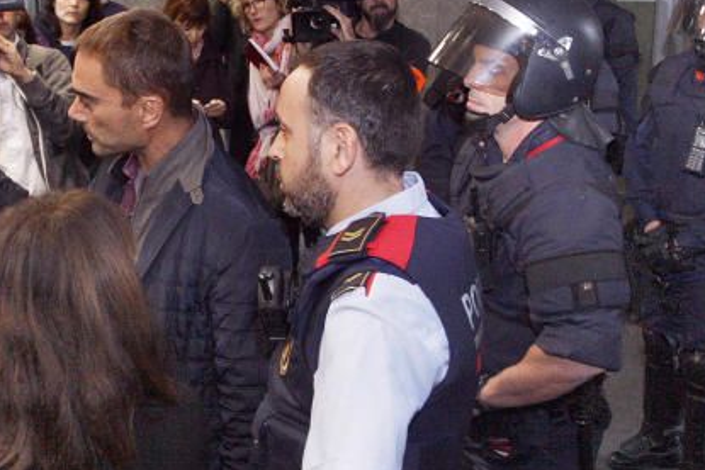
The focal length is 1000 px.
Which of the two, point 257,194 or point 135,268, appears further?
point 257,194

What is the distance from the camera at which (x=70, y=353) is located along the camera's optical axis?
142cm

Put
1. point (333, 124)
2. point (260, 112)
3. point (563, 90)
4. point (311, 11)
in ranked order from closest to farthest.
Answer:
1. point (333, 124)
2. point (563, 90)
3. point (311, 11)
4. point (260, 112)

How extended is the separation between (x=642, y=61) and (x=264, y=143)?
3990 mm

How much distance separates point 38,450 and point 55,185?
2.46 metres

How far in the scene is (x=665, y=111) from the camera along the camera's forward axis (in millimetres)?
4190

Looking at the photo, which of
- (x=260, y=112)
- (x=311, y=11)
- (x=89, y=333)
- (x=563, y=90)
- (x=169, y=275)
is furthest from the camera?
(x=260, y=112)

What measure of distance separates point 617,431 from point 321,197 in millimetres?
3173

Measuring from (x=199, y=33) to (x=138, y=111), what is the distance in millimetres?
2901

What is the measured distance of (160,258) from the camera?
2218 millimetres

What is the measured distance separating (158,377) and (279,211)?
258 cm

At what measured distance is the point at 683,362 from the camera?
3947 millimetres

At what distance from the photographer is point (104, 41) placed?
2.36m

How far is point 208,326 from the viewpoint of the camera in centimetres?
225

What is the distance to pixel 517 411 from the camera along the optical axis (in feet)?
8.27

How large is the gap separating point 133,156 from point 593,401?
1378 millimetres

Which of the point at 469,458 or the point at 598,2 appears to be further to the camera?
the point at 598,2

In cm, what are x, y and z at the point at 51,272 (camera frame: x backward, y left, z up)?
(-144, 45, -6)

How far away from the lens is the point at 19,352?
1412 mm

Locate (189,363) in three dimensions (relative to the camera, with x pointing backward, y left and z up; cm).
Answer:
(-225, 38, -30)

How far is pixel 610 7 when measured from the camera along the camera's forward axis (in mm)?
5545

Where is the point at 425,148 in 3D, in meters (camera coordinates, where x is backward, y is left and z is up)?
(-4.19, -0.29, 0.36)

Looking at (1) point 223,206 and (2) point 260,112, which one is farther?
(2) point 260,112
